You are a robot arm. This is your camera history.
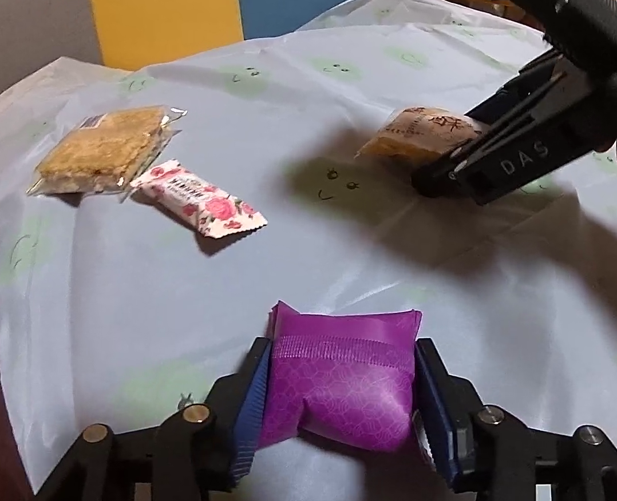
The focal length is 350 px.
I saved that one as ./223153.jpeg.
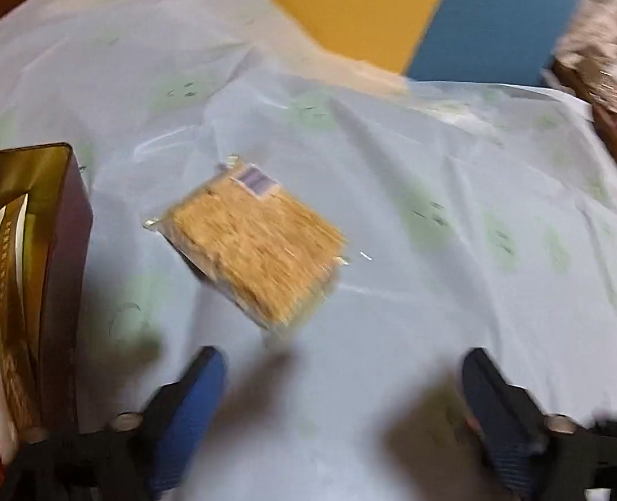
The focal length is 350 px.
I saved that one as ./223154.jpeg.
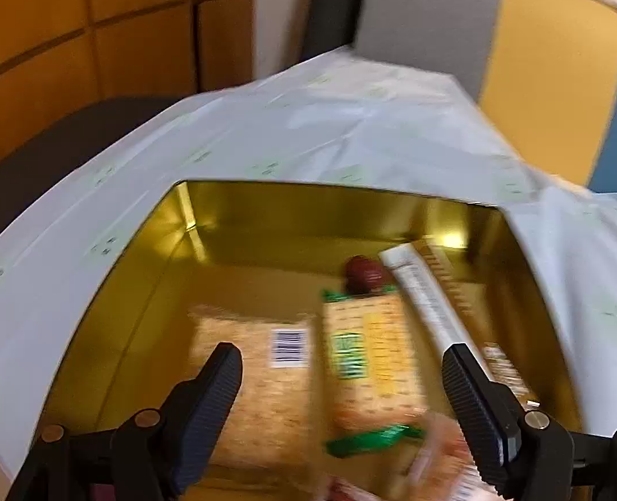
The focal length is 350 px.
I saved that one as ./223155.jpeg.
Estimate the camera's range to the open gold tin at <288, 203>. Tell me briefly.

It's about 28.9cm away.

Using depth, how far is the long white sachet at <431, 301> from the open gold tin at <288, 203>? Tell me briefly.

About 13.8cm.

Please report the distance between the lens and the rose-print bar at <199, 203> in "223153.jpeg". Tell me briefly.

Depth: 16.8cm.

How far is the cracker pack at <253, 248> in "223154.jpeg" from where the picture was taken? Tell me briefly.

Around 20.2cm.

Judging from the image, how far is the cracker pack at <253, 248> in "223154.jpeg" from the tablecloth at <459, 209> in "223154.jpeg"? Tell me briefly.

I'd say 19.7cm.

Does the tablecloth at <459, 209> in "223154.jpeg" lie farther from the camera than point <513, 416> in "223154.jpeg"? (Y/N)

Y

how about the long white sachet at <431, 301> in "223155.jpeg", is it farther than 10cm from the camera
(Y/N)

Y

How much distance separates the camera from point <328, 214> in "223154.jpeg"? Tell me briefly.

Depth: 25.5cm.

